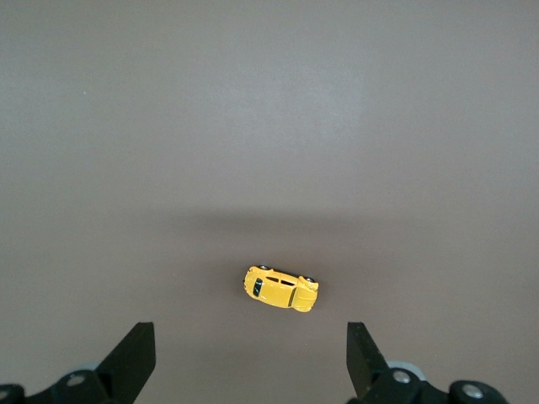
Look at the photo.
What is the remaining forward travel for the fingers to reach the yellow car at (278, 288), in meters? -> 0.274 m
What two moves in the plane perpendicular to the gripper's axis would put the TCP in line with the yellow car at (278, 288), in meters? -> 0.018 m right, then 0.074 m down
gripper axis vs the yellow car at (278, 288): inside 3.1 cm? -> no
